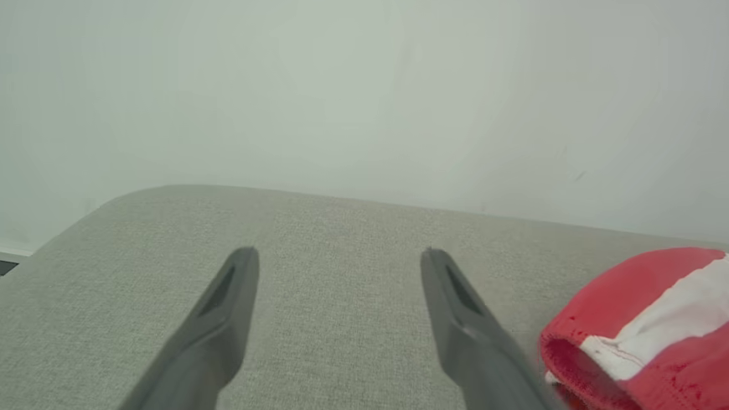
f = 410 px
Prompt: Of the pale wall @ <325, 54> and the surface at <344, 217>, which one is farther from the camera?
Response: The pale wall @ <325, 54>.

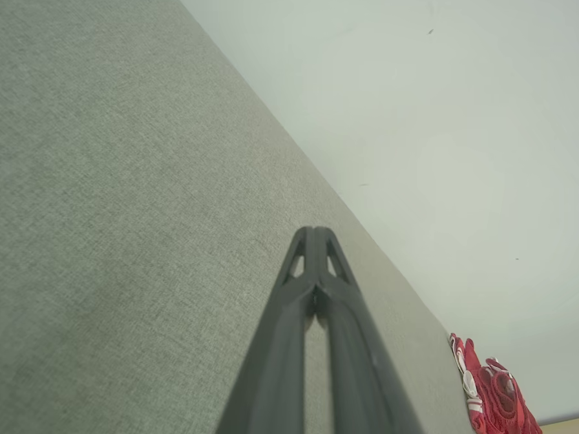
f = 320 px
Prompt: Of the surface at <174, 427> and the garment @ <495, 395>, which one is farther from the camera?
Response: The garment @ <495, 395>.

